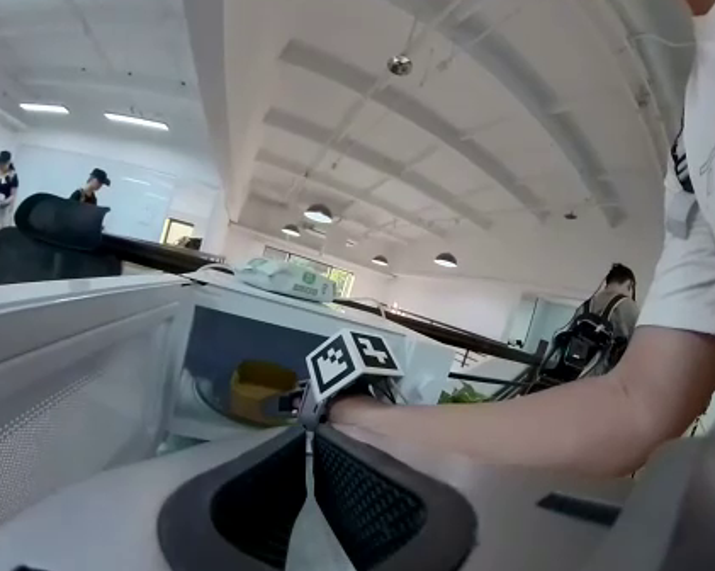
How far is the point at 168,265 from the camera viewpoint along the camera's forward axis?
734 mm

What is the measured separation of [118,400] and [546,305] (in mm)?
7080

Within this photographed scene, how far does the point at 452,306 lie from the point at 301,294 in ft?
20.831

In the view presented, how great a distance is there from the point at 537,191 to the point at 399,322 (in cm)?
478.5

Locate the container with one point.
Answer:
[257,391]

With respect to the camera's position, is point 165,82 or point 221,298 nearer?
point 221,298

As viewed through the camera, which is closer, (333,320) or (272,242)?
(333,320)

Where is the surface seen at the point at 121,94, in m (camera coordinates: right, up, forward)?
(-4.046, 3.637, 2.835)

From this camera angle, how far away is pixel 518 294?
568.2cm

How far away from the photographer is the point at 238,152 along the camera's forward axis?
290.5 centimetres

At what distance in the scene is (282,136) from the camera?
171.05 inches

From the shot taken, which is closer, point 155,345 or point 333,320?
point 155,345

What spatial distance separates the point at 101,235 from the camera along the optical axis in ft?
1.706

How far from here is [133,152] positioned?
11.247 feet

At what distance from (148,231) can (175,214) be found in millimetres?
620

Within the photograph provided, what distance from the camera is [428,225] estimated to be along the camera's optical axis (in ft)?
20.454

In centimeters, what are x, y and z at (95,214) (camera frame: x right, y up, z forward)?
(-74.7, 22.4, 50.3)

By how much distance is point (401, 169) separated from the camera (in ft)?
16.014
